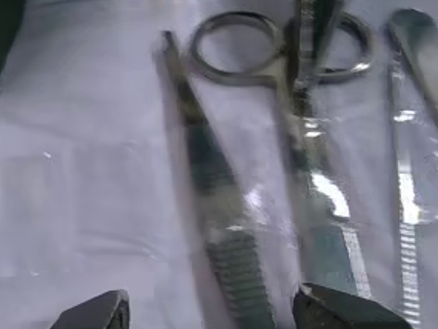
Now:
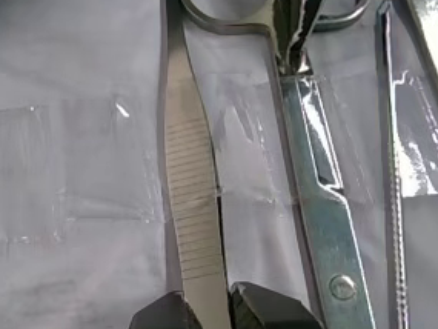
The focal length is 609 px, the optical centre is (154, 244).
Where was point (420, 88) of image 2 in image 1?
[425, 126]
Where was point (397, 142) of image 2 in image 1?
[405, 175]
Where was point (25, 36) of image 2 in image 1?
[43, 97]
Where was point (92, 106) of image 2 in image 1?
[105, 154]
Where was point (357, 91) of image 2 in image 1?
[362, 131]
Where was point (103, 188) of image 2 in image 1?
[114, 226]
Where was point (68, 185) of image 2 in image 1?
[79, 224]
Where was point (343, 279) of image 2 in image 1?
hidden
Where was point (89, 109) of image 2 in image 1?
[102, 157]
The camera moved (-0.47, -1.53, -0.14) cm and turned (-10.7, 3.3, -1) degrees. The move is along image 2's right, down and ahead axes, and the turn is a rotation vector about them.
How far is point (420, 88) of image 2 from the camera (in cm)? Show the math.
In image 1: (425, 126)
Lens distortion: small
Corrected for the turn = (425, 126) rotated by (10.7, -3.3, 1) degrees = (400, 11)
Disparity in y = 11 - 88 = -77 px
Pixels from centre = 11 - 244 = -233 px
Depth = (focal length · move down - pixels from centre · move ahead) / disparity = (609 · (-1.53) - (-233) · (-0.14)) / (-77) = (-931.77 - 32.62) / (-77) = -964.39 / (-77) = 12.5 cm
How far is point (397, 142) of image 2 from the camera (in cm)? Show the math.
In image 1: (405, 175)
Lens distortion: small
Corrected for the turn = (405, 175) rotated by (10.7, -3.3, 1) degrees = (376, 63)
Disparity in y = 63 - 142 = -79 px
Pixels from centre = 63 - 244 = -181 px
Depth = (focal length · move down - pixels from centre · move ahead) / disparity = (609 · (-1.53) - (-181) · (-0.14)) / (-79) = (-931.77 - 25.34) / (-79) = -957.11 / (-79) = 12.1 cm
